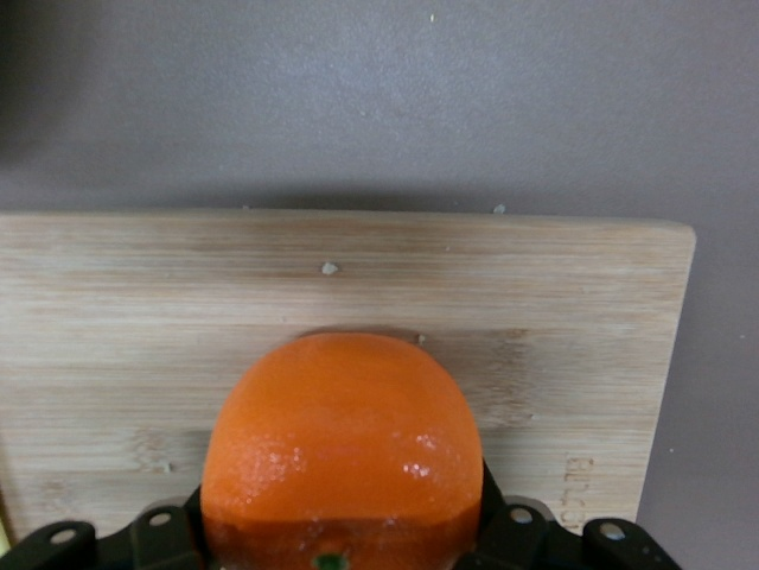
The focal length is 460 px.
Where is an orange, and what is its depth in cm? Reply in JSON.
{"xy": [344, 462], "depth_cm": 10.3}
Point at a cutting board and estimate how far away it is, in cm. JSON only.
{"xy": [138, 314], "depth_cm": 14.5}
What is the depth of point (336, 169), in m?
0.147
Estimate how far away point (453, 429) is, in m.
0.114
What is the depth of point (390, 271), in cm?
14.4
